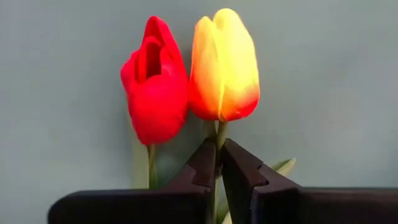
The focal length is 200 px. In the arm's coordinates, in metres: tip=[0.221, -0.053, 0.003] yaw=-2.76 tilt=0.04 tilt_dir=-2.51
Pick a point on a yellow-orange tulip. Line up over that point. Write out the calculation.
Yellow-orange tulip: at (224, 65)
Going straight down, the gripper lands at: (220, 137)
Gap right in the picture ≈ -0.002 m
Gap up in the picture ≈ 0.045 m
Picture right, in the arm's axes = (cos(yaw), sin(yaw)) = (cos(-2.76), sin(-2.76)) = (-0.928, -0.372)
Picture up, in the arm's axes = (-sin(yaw), cos(yaw)) = (0.372, -0.928)
Move = gap right × picture right + gap up × picture up = -0.002 × (-0.928, -0.372) + 0.045 × (0.372, -0.928) = (0.019, -0.041) m
Target = tip + move = (0.221, -0.053) + (0.019, -0.041) = (0.240, -0.094) m
Length of the move = √(0.019² + (-0.041)²) = 0.045 m
Lined up before moving (within 0.02 m)? 0.045 ≥ 0.02, so no
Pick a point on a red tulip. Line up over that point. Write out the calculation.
Red tulip: at (155, 81)
Going straight down, the gripper lands at: (220, 137)
Gap right in the picture ≈ -0.030 m
Gap up in the picture ≈ 0.039 m
Picture right, in the arm's axes = (cos(yaw), sin(yaw)) = (cos(-2.76), sin(-2.76)) = (-0.928, -0.372)
Picture up, in the arm's axes = (-sin(yaw), cos(yaw)) = (0.372, -0.928)
Move = gap right × picture right + gap up × picture up = -0.030 × (-0.928, -0.372) + 0.039 × (0.372, -0.928) = (0.042, -0.025) m
Target = tip + move = (0.221, -0.053) + (0.042, -0.025) = (0.263, -0.078) m
Length of the move = √(0.042² + (-0.025)²) = 0.049 m
Lined up before moving (within 0.02 m)? 0.049 ≥ 0.02, so no
